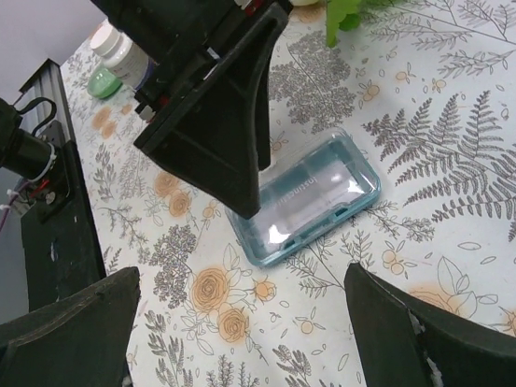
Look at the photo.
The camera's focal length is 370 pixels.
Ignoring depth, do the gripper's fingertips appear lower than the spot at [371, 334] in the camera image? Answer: no
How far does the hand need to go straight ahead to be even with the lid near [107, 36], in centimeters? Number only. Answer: 36.8
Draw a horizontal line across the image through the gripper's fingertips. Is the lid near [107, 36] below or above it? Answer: above
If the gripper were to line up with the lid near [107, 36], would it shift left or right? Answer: left
